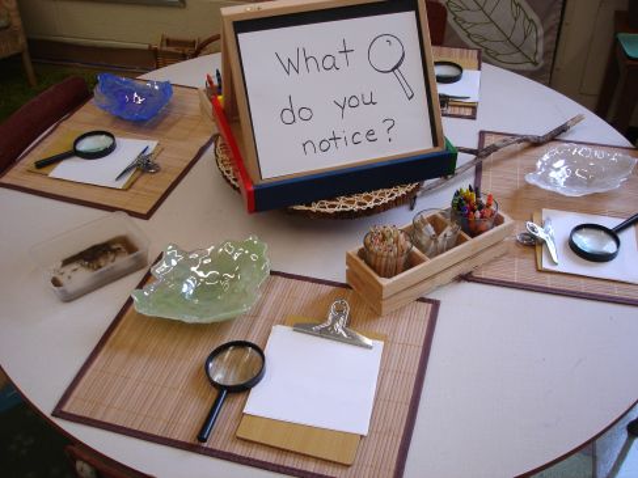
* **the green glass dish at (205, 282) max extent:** 19 cm
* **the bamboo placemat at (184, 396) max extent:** 44 cm
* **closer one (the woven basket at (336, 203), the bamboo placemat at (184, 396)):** The bamboo placemat
